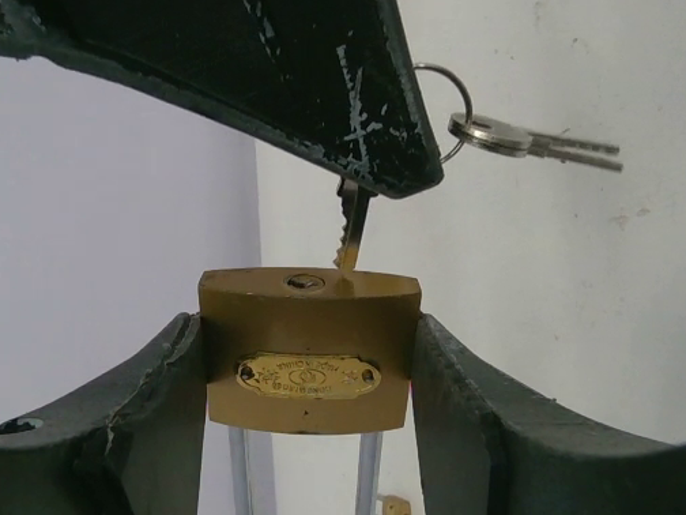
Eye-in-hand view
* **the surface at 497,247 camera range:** 0.38 meters
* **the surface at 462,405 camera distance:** 0.09 meters
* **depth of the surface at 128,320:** 0.65 meters
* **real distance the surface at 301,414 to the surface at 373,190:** 0.06 meters
